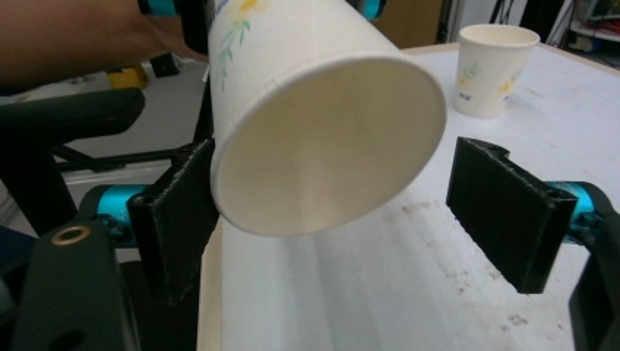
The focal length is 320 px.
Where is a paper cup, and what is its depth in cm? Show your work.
Position in the image: (483, 72)
Edge pixels: (492, 115), (500, 25)
Span in pixels = √((500 − 492)² + (115 − 25)²) = 90 px
Physical span ≈ 9.6 cm
Depth = focal length × physical span / span in pixels = 320 × 9.6 / 90 = 34.1 cm
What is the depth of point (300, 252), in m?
0.221
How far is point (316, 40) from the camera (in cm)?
7.2
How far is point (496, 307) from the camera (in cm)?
18.1
